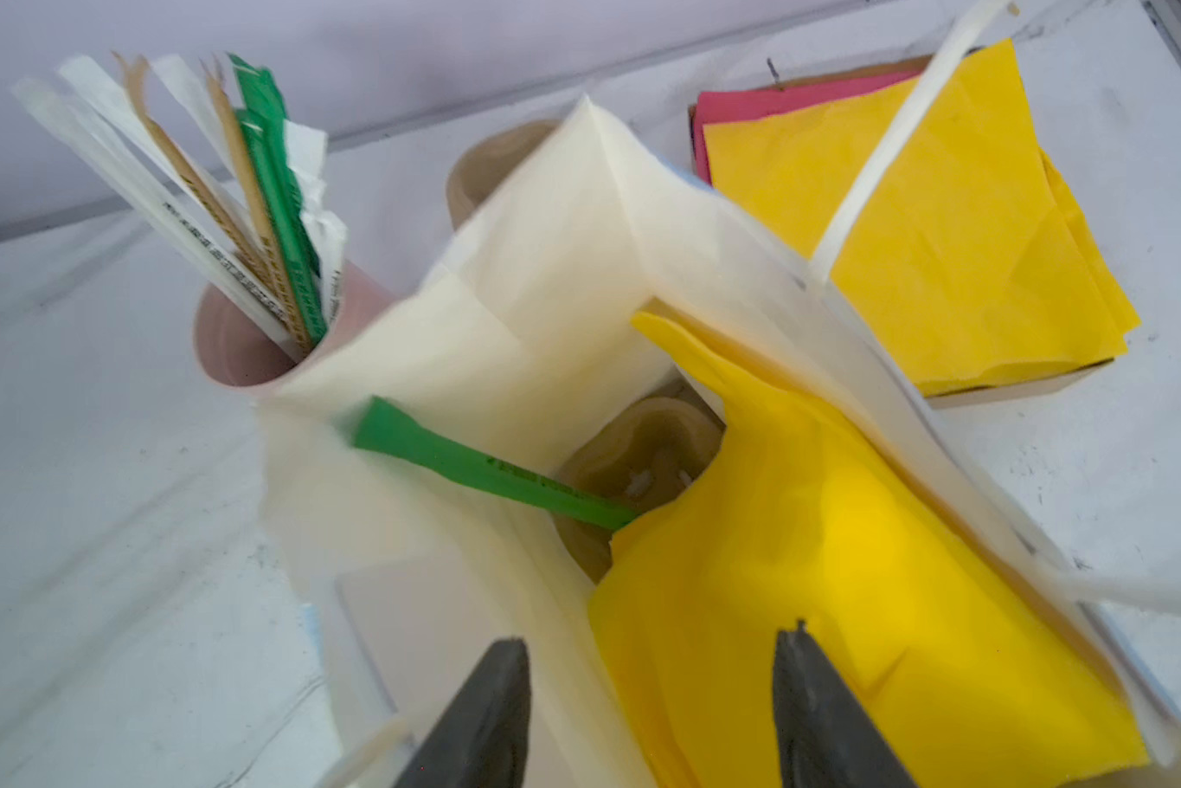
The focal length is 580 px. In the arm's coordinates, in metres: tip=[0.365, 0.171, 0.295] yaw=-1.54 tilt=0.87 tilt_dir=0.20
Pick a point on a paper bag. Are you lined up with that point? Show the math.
Paper bag: at (543, 261)
Where the gripper would land if it went straight down: (734, 603)
Error right in the picture ≈ -0.034 m
Error up in the picture ≈ 0.089 m
Picture right, in the arm's axes = (cos(yaw), sin(yaw)) = (cos(-1.54), sin(-1.54)) = (0.031, -1.000)
Picture up, in the arm's axes = (-sin(yaw), cos(yaw)) = (1.000, 0.031)
Move = error right * picture right + error up * picture up = -0.034 * (0.031, -1.000) + 0.089 * (1.000, 0.031) = (0.088, 0.037) m
Target = tip + move = (0.365, 0.171) + (0.088, 0.037) = (0.453, 0.208) m
Length of the move = sqrt(0.088^2 + 0.037^2) = 0.095 m
Lined up (within 0.02 m)? 0.095 >= 0.02, so no
